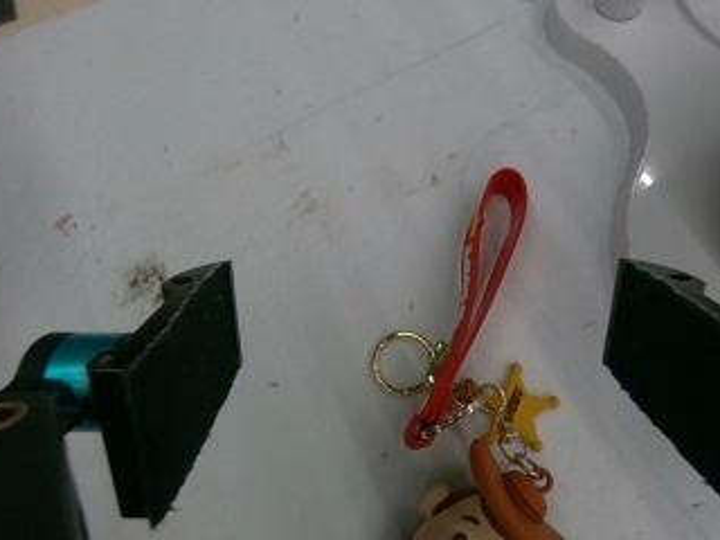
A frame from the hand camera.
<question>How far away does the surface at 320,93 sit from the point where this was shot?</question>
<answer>Estimated at 233 millimetres.</answer>
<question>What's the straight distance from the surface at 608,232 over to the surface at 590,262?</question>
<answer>About 15 millimetres apart.</answer>
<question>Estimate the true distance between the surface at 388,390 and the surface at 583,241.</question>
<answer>Around 96 millimetres.</answer>
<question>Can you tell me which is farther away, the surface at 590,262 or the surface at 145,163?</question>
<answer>The surface at 145,163, it's more distant.</answer>
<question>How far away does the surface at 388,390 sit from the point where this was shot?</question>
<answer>Around 176 millimetres.</answer>
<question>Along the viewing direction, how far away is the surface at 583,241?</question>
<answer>I'd estimate 191 millimetres.</answer>
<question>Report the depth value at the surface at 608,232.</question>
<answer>Estimated at 191 millimetres.</answer>
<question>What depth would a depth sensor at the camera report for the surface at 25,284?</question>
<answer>I'd estimate 209 millimetres.</answer>
